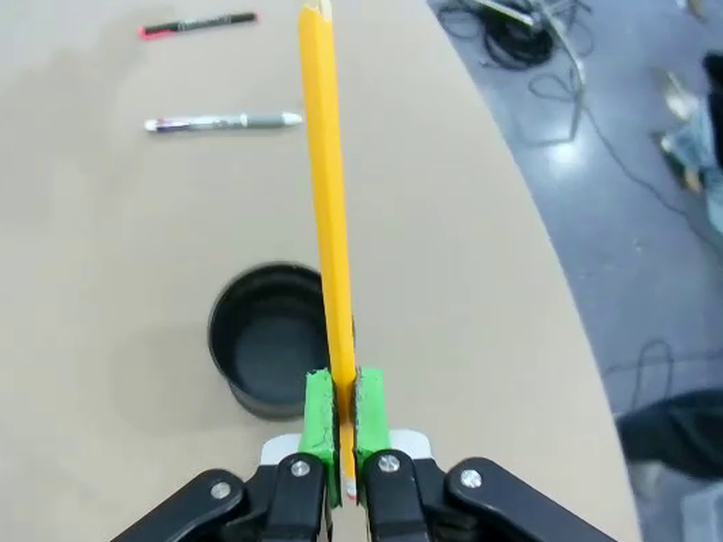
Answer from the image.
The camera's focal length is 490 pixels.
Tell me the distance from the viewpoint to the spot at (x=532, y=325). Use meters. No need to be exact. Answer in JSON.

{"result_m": 0.40}

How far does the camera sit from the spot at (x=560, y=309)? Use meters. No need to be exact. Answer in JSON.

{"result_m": 0.41}

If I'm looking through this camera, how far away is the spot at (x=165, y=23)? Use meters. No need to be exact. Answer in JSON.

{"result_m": 0.46}

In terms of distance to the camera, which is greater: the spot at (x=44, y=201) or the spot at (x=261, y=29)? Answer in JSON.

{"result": "spot at (x=261, y=29)"}

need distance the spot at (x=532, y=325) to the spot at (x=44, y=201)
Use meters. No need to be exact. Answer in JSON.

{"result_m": 0.44}

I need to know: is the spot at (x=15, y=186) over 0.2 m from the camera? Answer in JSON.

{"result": true}

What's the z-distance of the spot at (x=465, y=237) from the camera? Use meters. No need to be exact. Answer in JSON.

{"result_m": 0.42}

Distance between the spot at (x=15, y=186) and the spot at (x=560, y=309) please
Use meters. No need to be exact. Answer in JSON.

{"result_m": 0.51}

